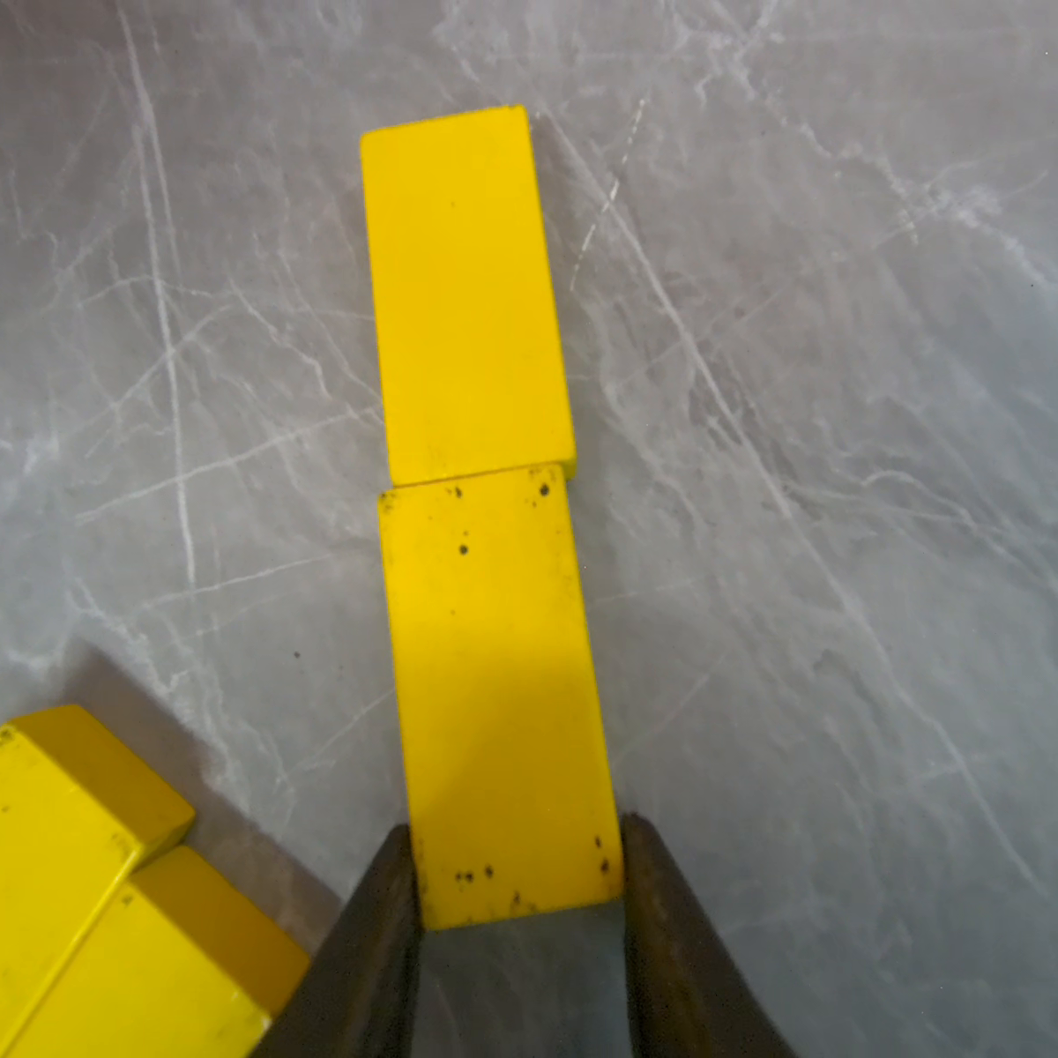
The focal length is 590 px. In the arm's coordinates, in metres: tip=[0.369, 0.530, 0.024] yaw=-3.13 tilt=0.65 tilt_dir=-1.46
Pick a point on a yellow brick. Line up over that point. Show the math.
Yellow brick: at (493, 677)
Spot straight below the gripper: (527, 855)
Offset right in the picture ≈ -0.006 m
Offset up in the picture ≈ 0.026 m
Picture right, in the arm's axes = (cos(yaw), sin(yaw)) = (cos(-3.13), sin(-3.13)) = (-1.000, -0.012)
Picture up, in the arm's axes = (-sin(yaw), cos(yaw)) = (0.012, -1.000)
Move = offset right · picture right + offset up · picture up = -0.006 · (-1.000, -0.012) + 0.026 · (0.012, -1.000) = (0.006, -0.026) m
Target = tip + move = (0.369, 0.530) + (0.006, -0.026) = (0.375, 0.504) m
Length of the move = √(0.006² + (-0.026)²) = 0.027 m
Lined up before moving (within 0.02 m)? 0.027 ≥ 0.02, so no
